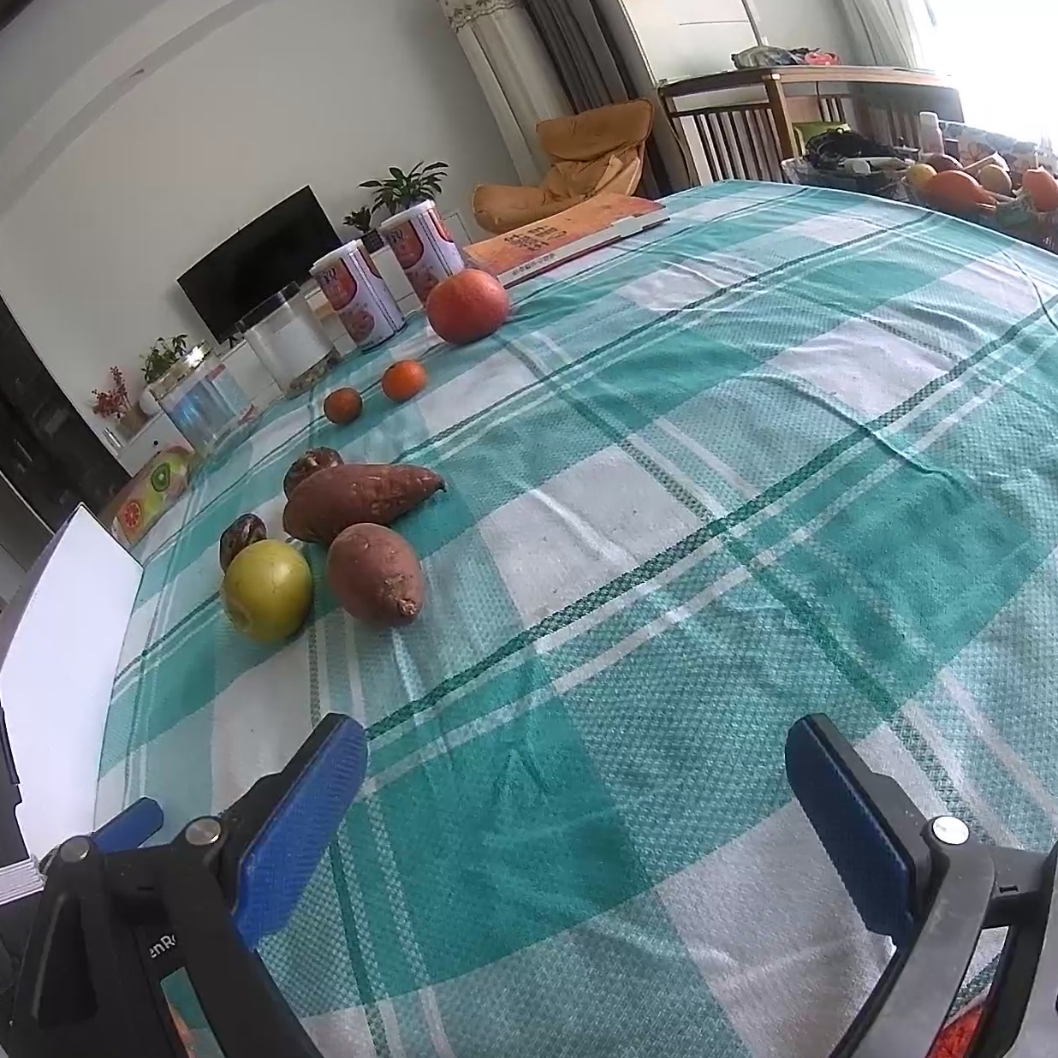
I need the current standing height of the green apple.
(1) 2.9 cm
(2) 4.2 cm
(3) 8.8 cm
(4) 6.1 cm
(2)

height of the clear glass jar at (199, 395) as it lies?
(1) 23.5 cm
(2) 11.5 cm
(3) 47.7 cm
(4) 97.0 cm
(2)

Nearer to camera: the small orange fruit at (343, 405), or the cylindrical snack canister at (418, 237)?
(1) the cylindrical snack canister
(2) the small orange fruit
(2)

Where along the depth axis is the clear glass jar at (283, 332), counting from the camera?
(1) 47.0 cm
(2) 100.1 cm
(1)

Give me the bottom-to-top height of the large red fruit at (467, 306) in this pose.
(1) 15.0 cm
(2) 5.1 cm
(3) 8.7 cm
(2)

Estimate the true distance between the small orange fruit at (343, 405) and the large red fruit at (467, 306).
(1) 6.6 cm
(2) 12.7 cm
(2)

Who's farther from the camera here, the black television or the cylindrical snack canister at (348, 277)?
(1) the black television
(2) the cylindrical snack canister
(1)

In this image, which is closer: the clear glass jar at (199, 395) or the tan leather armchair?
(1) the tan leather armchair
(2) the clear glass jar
(2)

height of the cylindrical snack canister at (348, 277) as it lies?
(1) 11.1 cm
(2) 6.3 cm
(1)

